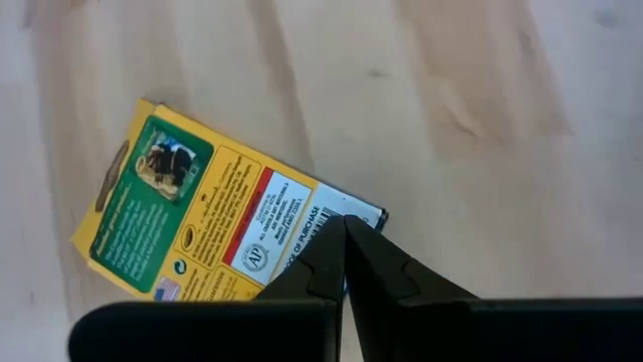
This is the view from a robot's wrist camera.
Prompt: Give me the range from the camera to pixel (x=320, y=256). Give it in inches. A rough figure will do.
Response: 3

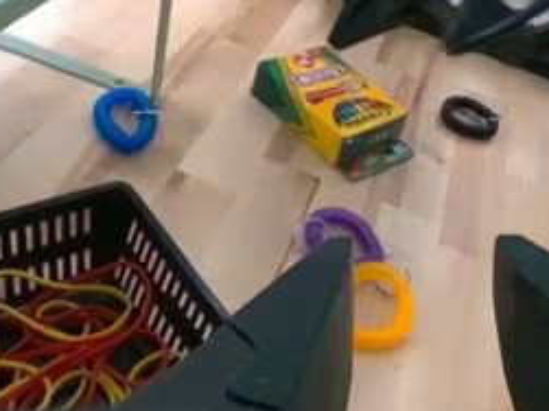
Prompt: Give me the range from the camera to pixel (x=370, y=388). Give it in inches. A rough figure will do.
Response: 15

